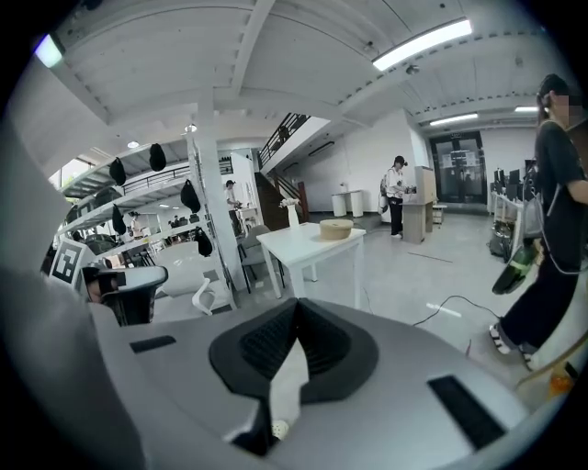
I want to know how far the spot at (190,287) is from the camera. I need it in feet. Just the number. 3.1
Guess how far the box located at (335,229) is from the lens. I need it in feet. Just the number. 2.5
